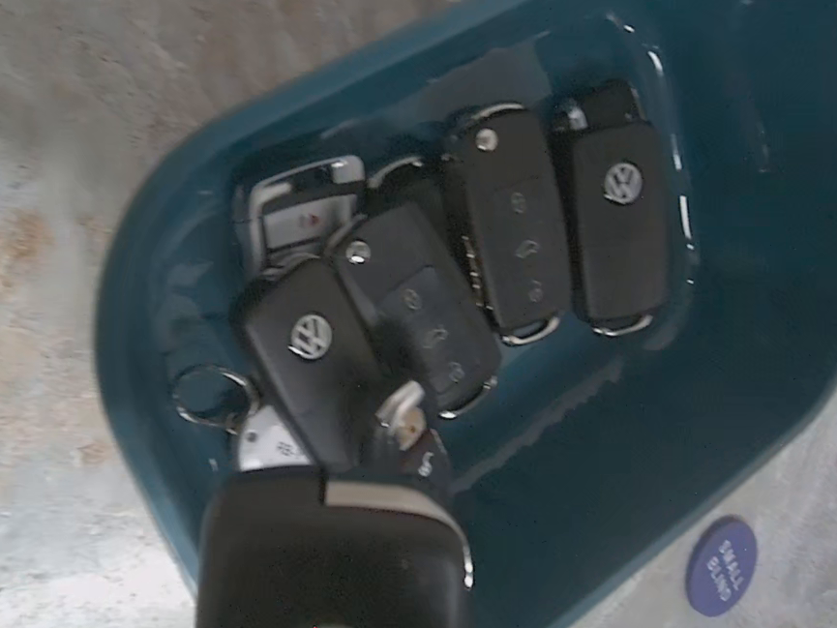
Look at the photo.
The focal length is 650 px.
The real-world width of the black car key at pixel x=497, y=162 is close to 0.033 m.
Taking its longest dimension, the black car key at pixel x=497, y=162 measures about 0.071 m.
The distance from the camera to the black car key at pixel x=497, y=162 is 0.193 m.
